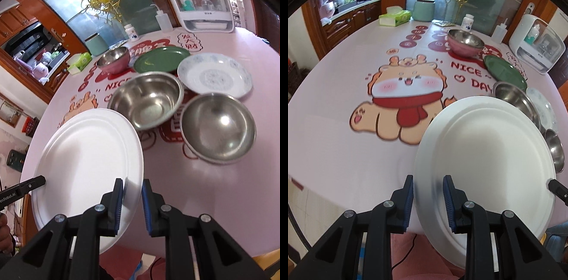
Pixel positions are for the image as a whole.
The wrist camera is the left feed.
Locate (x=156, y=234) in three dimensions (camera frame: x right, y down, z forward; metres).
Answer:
(0.011, 0.056, 0.064)

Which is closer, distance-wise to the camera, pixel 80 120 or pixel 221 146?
pixel 221 146

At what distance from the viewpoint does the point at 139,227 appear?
0.18 meters

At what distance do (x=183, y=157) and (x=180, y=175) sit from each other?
3.1 cm

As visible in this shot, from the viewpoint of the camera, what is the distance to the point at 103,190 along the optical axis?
14.9cm

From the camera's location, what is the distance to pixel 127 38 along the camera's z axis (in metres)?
0.63

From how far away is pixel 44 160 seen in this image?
20.9 centimetres

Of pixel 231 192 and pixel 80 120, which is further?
pixel 80 120

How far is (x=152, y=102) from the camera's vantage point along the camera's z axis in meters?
0.28

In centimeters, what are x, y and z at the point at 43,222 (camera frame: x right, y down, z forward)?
(-15.0, 12.7, 13.3)

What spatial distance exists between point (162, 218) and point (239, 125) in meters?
0.16

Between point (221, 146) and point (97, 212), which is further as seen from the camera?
point (221, 146)

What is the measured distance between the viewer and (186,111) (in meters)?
0.18

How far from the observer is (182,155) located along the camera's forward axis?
0.21 meters

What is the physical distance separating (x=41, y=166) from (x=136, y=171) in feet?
0.68

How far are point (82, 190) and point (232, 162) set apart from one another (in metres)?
0.20

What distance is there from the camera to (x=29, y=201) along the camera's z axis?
93.6 centimetres
